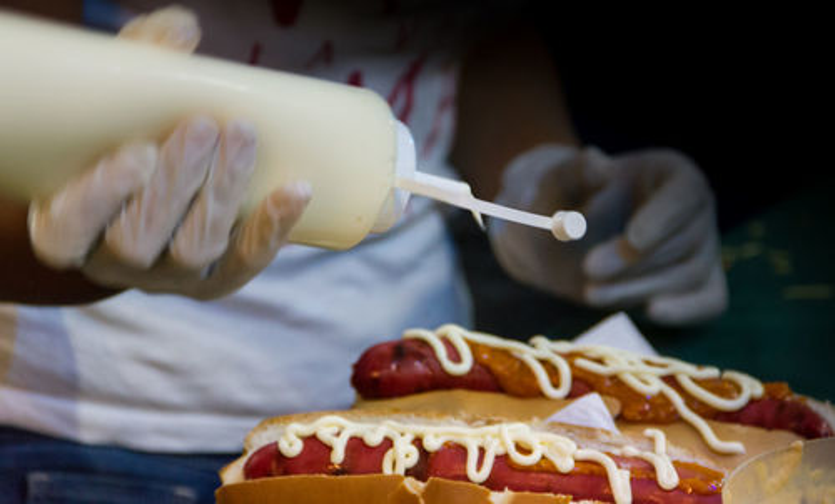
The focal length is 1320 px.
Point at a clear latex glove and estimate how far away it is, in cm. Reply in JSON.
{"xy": [169, 202], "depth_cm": 47.1}
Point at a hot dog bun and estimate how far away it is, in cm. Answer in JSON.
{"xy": [555, 404], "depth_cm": 59.7}
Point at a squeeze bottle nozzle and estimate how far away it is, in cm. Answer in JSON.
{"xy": [463, 197], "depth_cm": 47.2}
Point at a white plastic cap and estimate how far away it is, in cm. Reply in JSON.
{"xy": [399, 171], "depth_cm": 47.5}
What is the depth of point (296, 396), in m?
0.69
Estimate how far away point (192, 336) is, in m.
0.69
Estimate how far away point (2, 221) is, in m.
0.57
